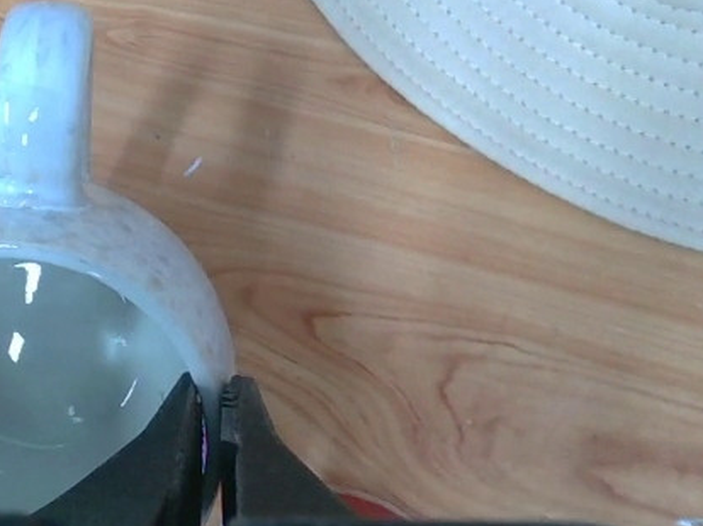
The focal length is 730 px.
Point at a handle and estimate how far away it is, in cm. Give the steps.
Position in the image: (38, 114)
Edges: (32, 207), (52, 2)
Size in pixels = sqrt((52 - 32)**2 + (207 - 2)**2) = 206 px
Physical size ~ 3.5 cm
Distance from the camera = focal length * physical size / size in pixels = 730 * 3.5 / 206 = 12.4 cm
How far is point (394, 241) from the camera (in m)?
0.203
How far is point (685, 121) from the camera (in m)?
0.184
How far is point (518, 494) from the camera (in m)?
0.194
